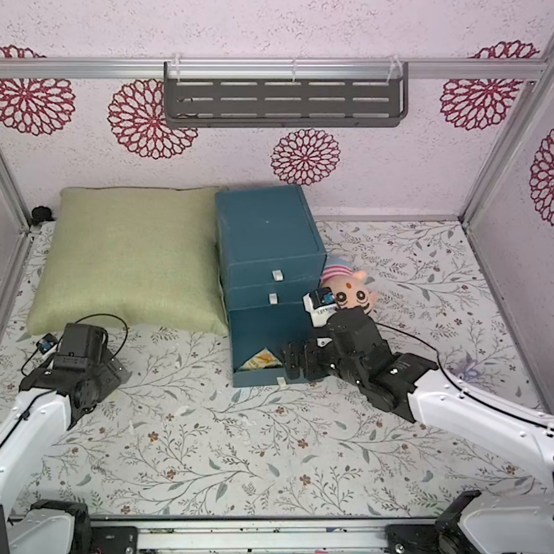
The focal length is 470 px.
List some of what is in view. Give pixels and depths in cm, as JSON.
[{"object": "teal bottom drawer", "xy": [272, 328], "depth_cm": 95.3}, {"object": "green cushion pillow", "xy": [158, 264], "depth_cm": 98.8}, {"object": "teal drawer cabinet", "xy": [271, 244], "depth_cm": 89.4}]
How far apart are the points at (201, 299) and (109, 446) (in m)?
0.33
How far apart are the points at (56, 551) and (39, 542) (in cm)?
6.3
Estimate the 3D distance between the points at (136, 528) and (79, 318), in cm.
36.6
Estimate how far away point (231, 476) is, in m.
0.83
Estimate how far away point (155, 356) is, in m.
0.99
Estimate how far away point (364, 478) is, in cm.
83.5
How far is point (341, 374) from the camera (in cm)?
72.0
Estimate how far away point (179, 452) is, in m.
0.86
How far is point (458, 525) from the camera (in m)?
0.65
